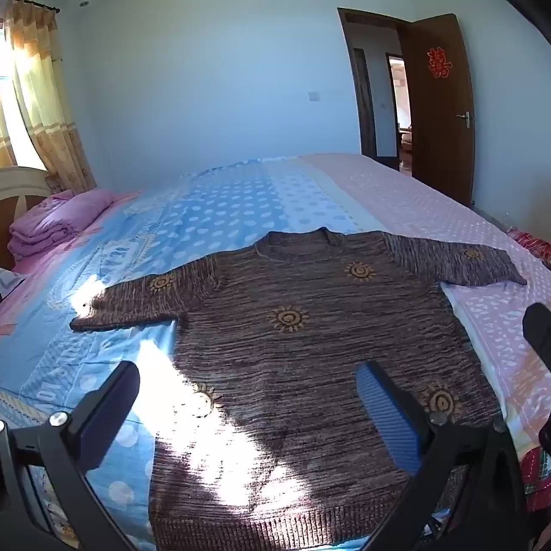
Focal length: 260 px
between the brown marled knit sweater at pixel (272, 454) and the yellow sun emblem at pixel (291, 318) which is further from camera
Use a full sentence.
Comparing how far the brown marled knit sweater at pixel (272, 454) and the yellow sun emblem at pixel (291, 318) are from the camera, the farther is the yellow sun emblem.
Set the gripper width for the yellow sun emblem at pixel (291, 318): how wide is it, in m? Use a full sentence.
Width-wise, the yellow sun emblem at pixel (291, 318) comes in at 0.055 meters.
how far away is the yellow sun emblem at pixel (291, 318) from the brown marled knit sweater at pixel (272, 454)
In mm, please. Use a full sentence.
Measured in 3D, the distance from the brown marled knit sweater at pixel (272, 454) to the yellow sun emblem at pixel (291, 318) is 181 millimeters.
